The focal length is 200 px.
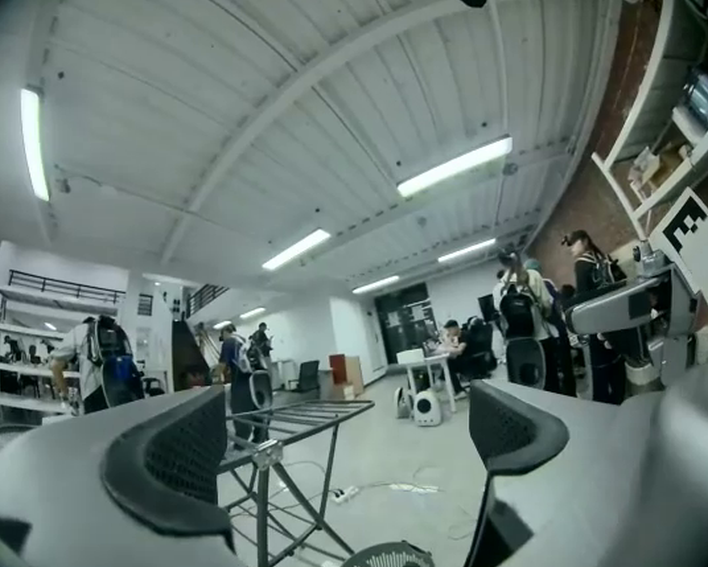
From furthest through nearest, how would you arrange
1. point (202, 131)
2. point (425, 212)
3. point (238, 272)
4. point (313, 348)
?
point (313, 348), point (238, 272), point (425, 212), point (202, 131)

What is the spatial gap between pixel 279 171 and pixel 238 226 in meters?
1.09

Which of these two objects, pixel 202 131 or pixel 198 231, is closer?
pixel 202 131

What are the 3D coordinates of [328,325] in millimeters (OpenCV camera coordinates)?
(-602, 994, 4586)

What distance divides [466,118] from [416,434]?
3363 mm

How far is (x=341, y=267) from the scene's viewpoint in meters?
4.43

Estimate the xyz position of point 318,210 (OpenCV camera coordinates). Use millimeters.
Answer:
(-462, -972, 2557)

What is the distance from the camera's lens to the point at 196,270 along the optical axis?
3001mm

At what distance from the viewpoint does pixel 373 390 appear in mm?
4403

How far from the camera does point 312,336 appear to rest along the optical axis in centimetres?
470.3

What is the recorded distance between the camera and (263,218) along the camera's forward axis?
95.41 inches

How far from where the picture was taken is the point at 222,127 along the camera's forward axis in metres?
1.23

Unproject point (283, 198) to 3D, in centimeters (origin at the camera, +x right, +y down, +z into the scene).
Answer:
(-83.2, -101.1, 219.9)

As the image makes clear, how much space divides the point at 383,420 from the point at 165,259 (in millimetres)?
4048

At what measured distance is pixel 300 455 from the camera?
171.0 centimetres

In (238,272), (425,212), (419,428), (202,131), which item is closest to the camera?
(202,131)

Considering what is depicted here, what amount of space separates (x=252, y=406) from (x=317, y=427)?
197.9 cm

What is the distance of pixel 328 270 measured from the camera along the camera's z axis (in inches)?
173.94

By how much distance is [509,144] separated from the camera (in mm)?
1391

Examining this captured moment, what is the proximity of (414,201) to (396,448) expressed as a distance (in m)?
3.03

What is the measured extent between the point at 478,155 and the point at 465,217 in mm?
1945

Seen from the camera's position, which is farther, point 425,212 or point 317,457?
point 425,212

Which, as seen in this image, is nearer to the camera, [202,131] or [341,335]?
[202,131]
